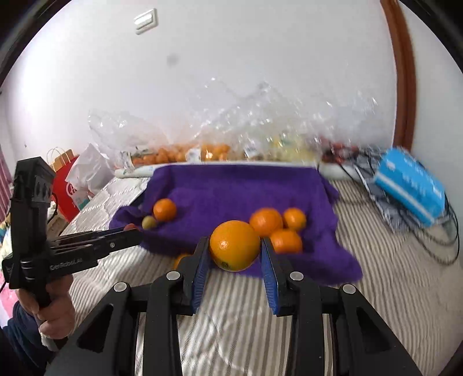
the yellow fruit located at x=233, y=243 aperture needed (cm): 3.2
sensor-to-fuzzy matt purple terry-cloth towel distance (cm): 34.0
